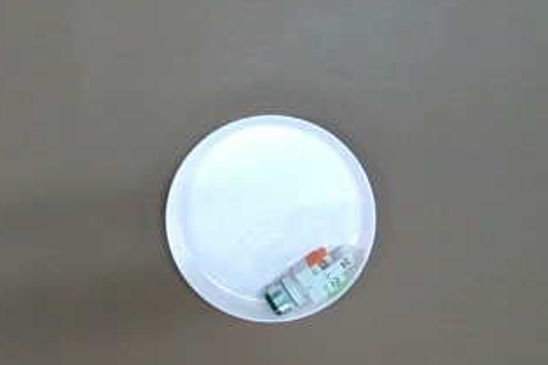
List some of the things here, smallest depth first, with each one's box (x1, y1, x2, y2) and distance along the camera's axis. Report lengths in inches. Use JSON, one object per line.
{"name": "small white bottle", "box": [264, 244, 356, 316], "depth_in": 22.8}
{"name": "white round plate", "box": [166, 115, 375, 323], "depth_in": 23.9}

